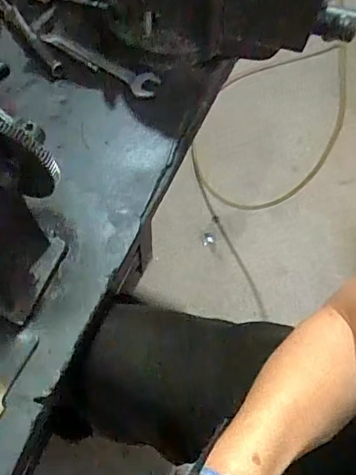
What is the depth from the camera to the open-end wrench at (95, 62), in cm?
53.9
